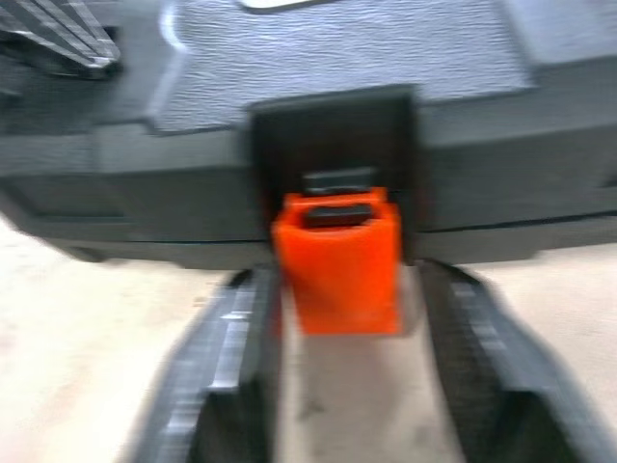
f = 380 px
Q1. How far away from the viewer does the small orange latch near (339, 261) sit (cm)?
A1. Depth: 8.2 centimeters.

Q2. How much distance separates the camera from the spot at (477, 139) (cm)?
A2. 7.4 centimeters or so.

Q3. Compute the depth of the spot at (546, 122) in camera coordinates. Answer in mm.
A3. It's roughly 72 millimeters from the lens.

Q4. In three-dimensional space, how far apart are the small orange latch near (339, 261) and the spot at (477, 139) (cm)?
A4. I get 3.7 centimeters.

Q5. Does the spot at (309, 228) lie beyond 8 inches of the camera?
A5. No.

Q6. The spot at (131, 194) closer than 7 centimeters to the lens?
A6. No.

